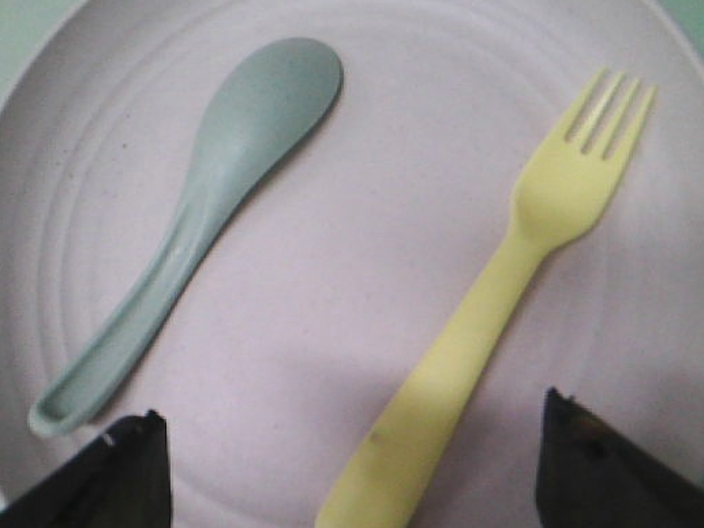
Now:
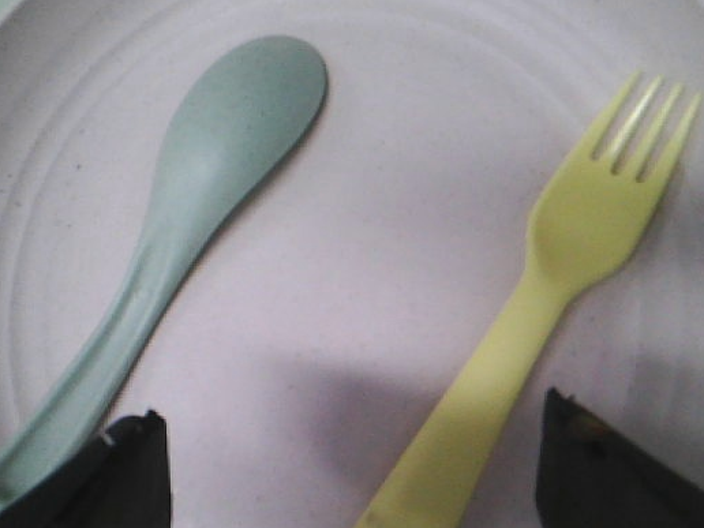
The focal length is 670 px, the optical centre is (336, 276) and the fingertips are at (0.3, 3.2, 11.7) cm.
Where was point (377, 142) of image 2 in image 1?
[384, 126]
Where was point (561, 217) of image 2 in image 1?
[539, 187]
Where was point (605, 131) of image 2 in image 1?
[576, 118]
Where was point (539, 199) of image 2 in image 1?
[521, 174]
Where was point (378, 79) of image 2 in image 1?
[386, 74]
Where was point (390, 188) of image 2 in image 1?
[395, 165]
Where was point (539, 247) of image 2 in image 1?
[520, 213]
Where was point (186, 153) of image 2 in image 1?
[221, 130]
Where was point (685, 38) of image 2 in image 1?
[642, 41]
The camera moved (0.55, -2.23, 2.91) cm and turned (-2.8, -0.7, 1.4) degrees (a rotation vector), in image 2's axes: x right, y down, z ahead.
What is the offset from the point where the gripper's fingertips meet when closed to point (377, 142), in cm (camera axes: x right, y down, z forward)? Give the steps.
Same point in image 1: (384, 126)
Lens distortion: small
Without the rotation = (384, 126) rotated by (2.8, 0.7, -1.4) degrees = (389, 90)
Disparity in y = 90 - 142 = -52 px
Pixels from centre = 90 - 276 = -186 px
Depth = (focal length × move down - pixels from centre × move ahead) / disparity = (670 × (-2.23) - (-186) × 2.91) / (-52) = (-1494.1 - (-541.26)) / (-52) = -952.84 / (-52) = 18.3 cm
Right of the camera = (x - centre x) × depth / focal length = (377 - 336) × 18.3 / 670 = 1.1 cm
Down from the camera = (y - centre y) × depth / focal length = (142 - 276) × 18.3 / 670 = -3.7 cm
Offset = (right, down, depth) - fingertips = (1.1, -3.7, 18.3) - (0.3, 3.2, 11.7) = (0.8, -6.9, 6.6) cm
Is that point where the fingertips would close? no
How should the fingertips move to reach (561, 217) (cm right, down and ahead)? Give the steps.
Same point in image 1: (539, 187)
Lens distortion: small
Without the rotation = (539, 187) rotated by (2.8, 0.7, -1.4) degrees = (547, 148)
Disparity in y = 148 - 217 = -69 px
Pixels from centre = 148 - 276 = -128 px
Depth = (focal length × move down - pixels from centre × move ahead) / disparity = (670 × (-2.23) - (-128) × 2.91) / (-69) = (-1494.1 - (-372.48)) / (-69) = -1121.62 / (-69) = 16.3 cm
Right of the camera = (x - centre x) × depth / focal length = (561 - 336) × 16.3 / 670 = 5.5 cm
Down from the camera = (y - centre y) × depth / focal length = (217 - 276) × 16.3 / 670 = -1.4 cm
Offset = (right, down, depth) - fingertips = (5.5, -1.4, 16.3) - (0.3, 3.2, 11.7) = (5.2, -4.6, 4.6) cm
Is that point where the fingertips would close? no
